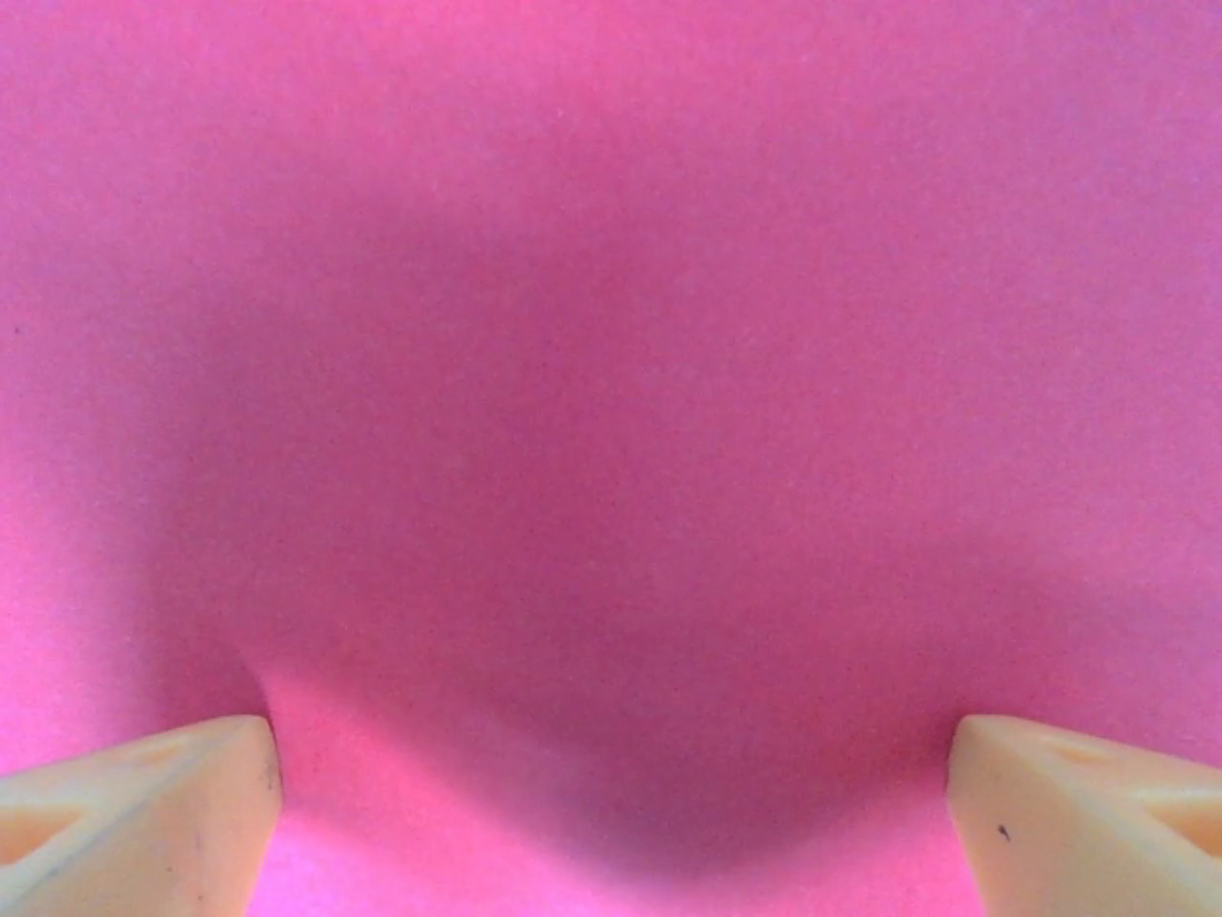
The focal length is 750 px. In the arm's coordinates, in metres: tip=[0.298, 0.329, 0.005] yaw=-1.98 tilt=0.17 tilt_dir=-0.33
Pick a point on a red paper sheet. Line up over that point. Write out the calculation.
Red paper sheet: at (613, 415)
Going straight down, the gripper lands at: (616, 750)
Gap right in the picture: about -0.001 m
Gap up in the picture: about 0.042 m
Picture right, in the arm's axes = (cos(yaw), sin(yaw)) = (cos(-1.98), sin(-1.98)) = (-0.398, -0.917)
Picture up, in the arm's axes = (-sin(yaw), cos(yaw)) = (0.917, -0.398)
Move = gap right * picture right + gap up * picture up = -0.001 * (-0.398, -0.917) + 0.042 * (0.917, -0.398) = (0.039, -0.016) m
Target = tip + move = (0.298, 0.329) + (0.039, -0.016) = (0.337, 0.313) m
Length of the move = sqrt(0.039^2 + (-0.016)^2) = 0.042 m
Lined up before moving (within 0.02 m)? 0.042 >= 0.02, so no
